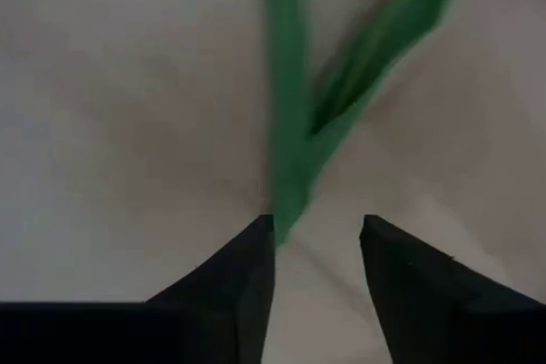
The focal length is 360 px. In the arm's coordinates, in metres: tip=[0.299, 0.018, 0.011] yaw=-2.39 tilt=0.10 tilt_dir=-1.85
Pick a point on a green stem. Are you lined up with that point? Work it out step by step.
Green stem: at (288, 133)
Where the gripper would land: (312, 200)
Offset right in the image ~ -0.009 m
Offset up in the image ~ 0.025 m
Image right, in the arm's axes = (cos(yaw), sin(yaw)) = (cos(-2.39), sin(-2.39)) = (-0.731, -0.683)
Image up, in the arm's axes = (-sin(yaw), cos(yaw)) = (0.683, -0.731)
Move = offset right * image right + offset up * image up = -0.009 * (-0.731, -0.683) + 0.025 * (0.683, -0.731) = (0.024, -0.012) m
Goal = tip + move = (0.299, 0.018) + (0.024, -0.012) = (0.323, 0.006) m
Distance to move = sqrt(0.024**2 + (-0.012)**2) = 0.027 m
Lined up (within 0.02 m)? 0.027 >= 0.02, so no
